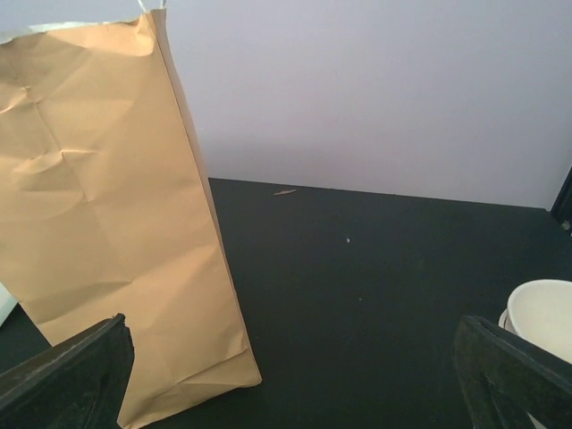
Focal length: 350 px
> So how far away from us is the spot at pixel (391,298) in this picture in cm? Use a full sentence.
The spot at pixel (391,298) has a depth from the camera of 39.2 centimeters.
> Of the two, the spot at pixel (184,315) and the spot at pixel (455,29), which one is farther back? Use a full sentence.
When the spot at pixel (184,315) and the spot at pixel (455,29) are compared by camera distance, the farther is the spot at pixel (455,29).
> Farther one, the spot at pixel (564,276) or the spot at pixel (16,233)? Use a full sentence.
Given the spot at pixel (564,276) and the spot at pixel (16,233), the farther one from the lens is the spot at pixel (564,276).
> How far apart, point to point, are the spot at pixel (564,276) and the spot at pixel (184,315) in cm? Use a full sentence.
Taking depth into account, the spot at pixel (564,276) and the spot at pixel (184,315) are 45.7 centimeters apart.
